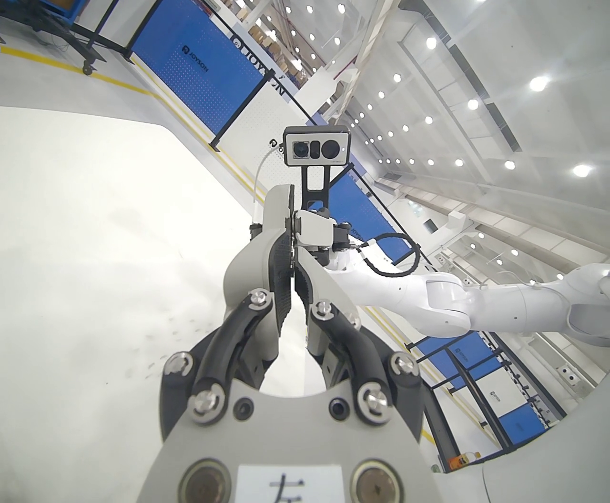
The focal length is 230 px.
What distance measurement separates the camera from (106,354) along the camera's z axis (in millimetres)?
195

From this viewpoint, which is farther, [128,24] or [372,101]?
[372,101]

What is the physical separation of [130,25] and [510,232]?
7.565m

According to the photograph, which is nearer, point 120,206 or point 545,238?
point 120,206

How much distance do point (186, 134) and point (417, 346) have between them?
5198mm

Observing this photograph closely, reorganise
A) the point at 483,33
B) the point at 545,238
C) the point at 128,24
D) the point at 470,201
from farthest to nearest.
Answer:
the point at 470,201 → the point at 545,238 → the point at 483,33 → the point at 128,24

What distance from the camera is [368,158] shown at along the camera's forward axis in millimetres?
7006

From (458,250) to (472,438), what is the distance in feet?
13.694

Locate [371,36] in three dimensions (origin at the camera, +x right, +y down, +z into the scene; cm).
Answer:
(149.6, -430.7, 430.3)

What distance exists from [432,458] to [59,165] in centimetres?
334.5

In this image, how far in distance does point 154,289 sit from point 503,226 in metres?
6.977

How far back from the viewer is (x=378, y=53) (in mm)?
5066

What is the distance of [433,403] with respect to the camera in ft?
6.042

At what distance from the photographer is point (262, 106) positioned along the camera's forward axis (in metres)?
2.695

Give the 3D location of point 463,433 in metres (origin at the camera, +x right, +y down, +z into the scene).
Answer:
(2.896, 3.160, 3.656)

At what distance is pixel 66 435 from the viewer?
143 mm

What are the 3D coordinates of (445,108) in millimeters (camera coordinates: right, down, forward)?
(3247, -3100, 4730)

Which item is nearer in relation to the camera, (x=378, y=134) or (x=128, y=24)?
(x=128, y=24)

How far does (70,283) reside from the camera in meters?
0.206

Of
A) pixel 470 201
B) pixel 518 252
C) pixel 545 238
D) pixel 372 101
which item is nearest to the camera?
pixel 545 238

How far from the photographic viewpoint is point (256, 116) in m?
2.745

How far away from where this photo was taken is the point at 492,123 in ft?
13.393

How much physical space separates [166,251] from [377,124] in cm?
788.9
